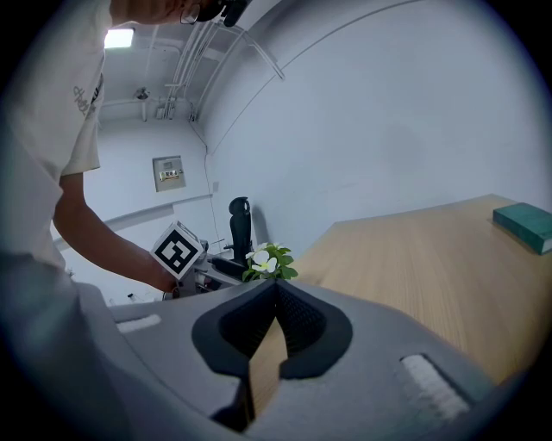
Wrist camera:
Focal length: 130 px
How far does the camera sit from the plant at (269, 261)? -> 26.1 centimeters
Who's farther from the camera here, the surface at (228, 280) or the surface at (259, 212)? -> the surface at (259, 212)
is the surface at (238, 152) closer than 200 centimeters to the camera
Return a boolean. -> true
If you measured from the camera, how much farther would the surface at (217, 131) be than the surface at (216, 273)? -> 135.3 centimeters
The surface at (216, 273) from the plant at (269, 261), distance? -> 10.7 centimeters
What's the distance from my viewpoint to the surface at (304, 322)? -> 6.5 centimeters
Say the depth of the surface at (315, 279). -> 32.4 centimeters
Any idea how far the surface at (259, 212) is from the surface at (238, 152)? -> 74.1 centimeters
